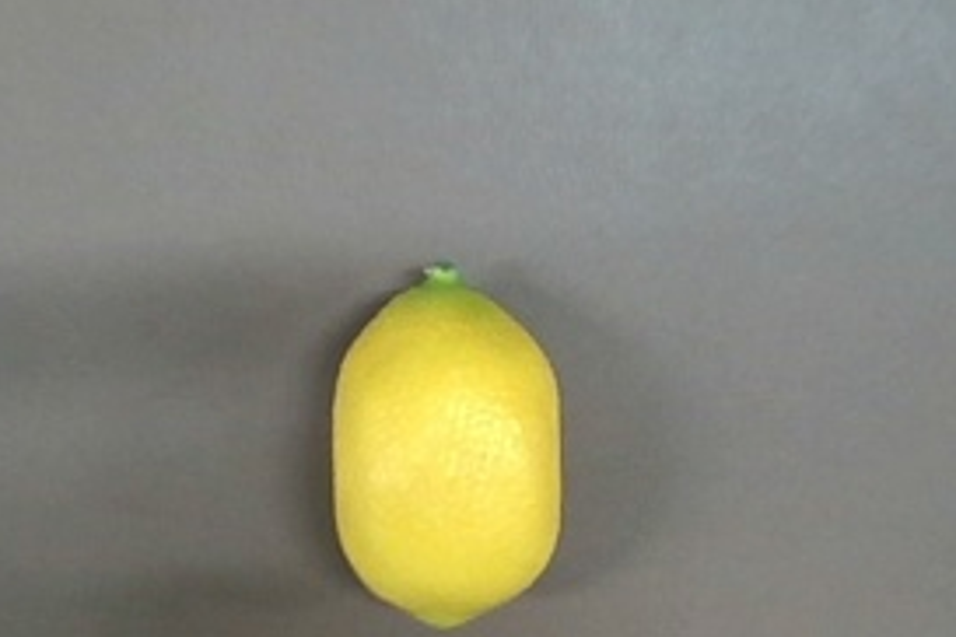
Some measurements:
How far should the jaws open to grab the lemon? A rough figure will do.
approx. 6 cm

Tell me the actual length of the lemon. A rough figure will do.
approx. 9 cm

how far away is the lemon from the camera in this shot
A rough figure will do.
approx. 33 cm

